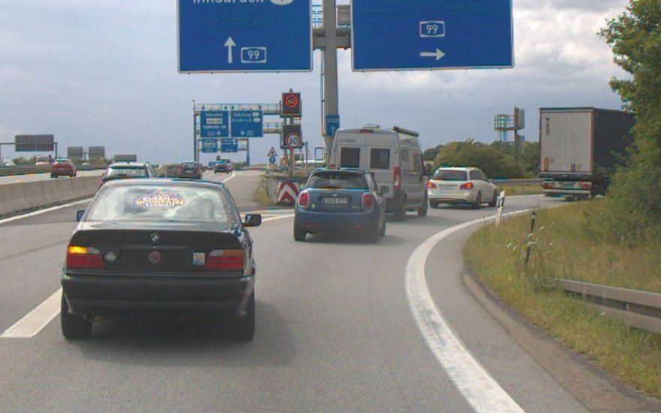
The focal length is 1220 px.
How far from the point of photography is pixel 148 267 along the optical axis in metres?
9.81

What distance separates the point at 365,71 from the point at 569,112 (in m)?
9.75

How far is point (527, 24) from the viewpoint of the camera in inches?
2522

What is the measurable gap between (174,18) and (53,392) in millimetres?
44120

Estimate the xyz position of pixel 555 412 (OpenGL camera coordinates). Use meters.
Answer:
(1.41, -1.23, -7.77)

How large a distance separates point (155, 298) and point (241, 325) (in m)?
0.94

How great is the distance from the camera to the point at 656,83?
81.4ft

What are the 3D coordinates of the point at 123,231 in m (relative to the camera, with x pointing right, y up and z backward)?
(-1.63, -0.19, -9.49)

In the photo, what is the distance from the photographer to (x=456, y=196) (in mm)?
44908

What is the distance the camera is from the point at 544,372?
9257 mm

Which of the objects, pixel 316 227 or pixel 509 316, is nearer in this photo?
pixel 509 316

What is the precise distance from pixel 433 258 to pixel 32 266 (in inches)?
259

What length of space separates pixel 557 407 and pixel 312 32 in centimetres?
4444

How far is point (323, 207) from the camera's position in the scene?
2422 centimetres

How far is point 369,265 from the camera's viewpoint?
18633 mm

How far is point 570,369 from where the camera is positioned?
9.42 metres

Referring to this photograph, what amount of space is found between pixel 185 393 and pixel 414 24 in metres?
45.1

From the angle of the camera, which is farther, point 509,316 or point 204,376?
point 509,316

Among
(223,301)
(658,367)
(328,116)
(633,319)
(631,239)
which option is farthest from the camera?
(328,116)

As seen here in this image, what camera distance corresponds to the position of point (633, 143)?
26140 millimetres

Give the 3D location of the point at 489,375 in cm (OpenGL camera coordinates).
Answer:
(116, -118, -904)

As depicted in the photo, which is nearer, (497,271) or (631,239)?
(497,271)

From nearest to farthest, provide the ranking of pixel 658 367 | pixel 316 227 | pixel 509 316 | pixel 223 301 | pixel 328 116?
pixel 658 367 → pixel 223 301 → pixel 509 316 → pixel 316 227 → pixel 328 116
